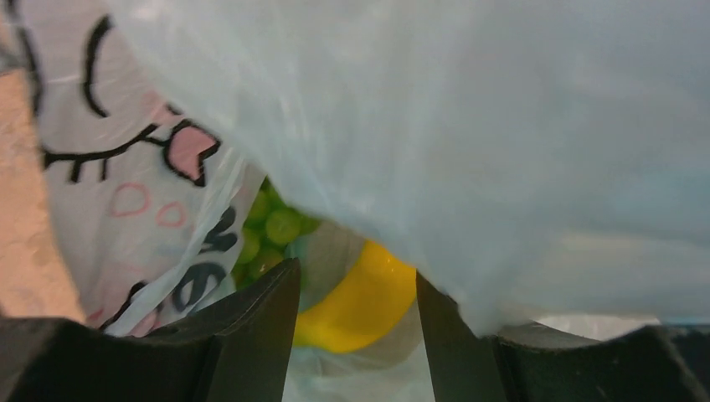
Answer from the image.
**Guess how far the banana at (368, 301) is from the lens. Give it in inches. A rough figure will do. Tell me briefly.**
7 inches.

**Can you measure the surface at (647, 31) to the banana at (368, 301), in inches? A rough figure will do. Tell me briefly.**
7 inches

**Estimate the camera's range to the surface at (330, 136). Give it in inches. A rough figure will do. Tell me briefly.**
Around 6 inches.

